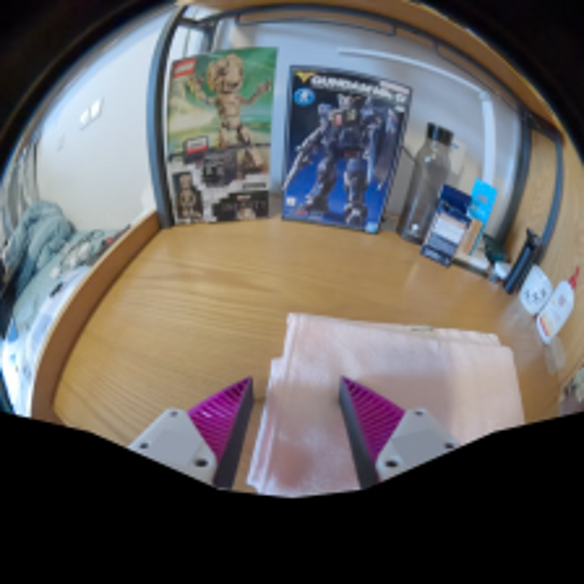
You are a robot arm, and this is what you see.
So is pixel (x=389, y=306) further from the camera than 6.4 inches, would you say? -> Yes.
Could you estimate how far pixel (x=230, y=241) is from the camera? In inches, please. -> ~14.7 inches.
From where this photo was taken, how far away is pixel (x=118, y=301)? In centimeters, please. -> ~25.9 centimeters.
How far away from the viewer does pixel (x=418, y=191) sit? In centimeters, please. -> ~35.5 centimeters.
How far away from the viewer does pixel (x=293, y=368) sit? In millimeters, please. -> ~213 millimeters.
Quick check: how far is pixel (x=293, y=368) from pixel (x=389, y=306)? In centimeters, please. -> ~15.9 centimeters.
